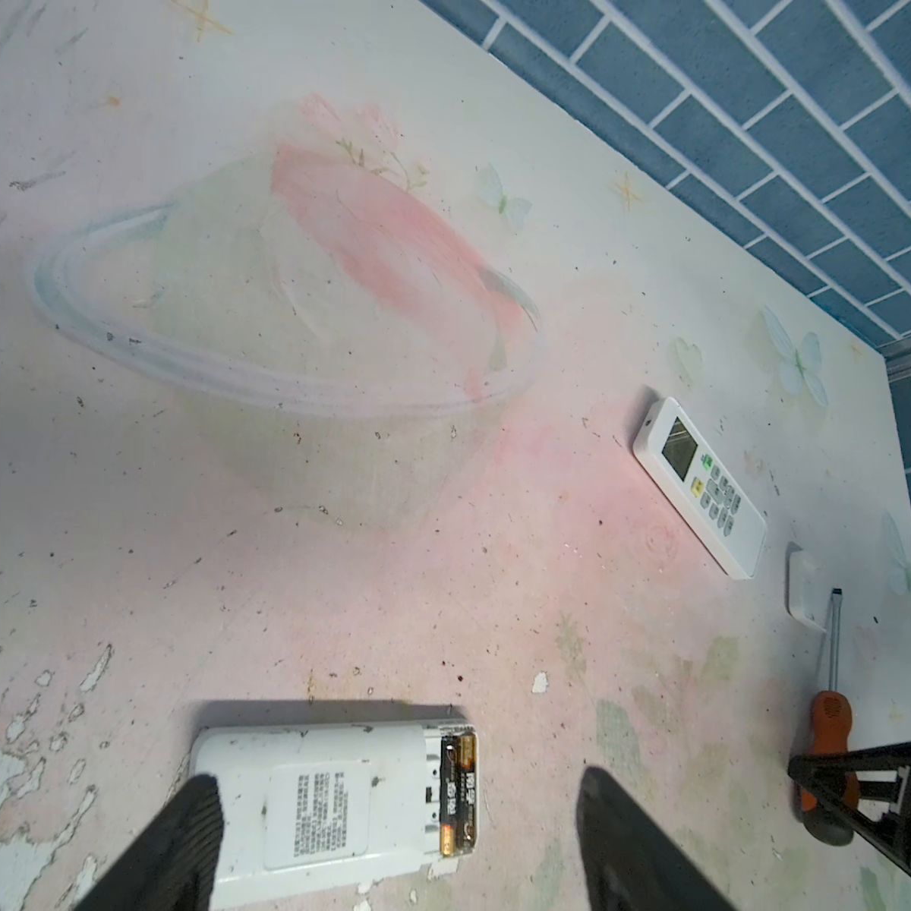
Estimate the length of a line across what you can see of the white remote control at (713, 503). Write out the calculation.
True size ≈ 13.5 cm
Endpoints: (646, 416), (757, 561)
Size in pixels = sqrt((757 - 646)^2 + (561 - 416)^2) = 183 px
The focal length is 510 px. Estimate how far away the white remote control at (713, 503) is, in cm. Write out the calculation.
Distance = focal length * true size / size in pixels = 510 * 13.5 / 183 = 37.6 cm
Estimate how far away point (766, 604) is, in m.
0.397
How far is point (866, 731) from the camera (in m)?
0.430
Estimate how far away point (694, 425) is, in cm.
37.0
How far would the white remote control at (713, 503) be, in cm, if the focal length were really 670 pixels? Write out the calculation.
Distance = focal length * true size / size in pixels = 670 * 13.5 / 183 = 49.4 cm
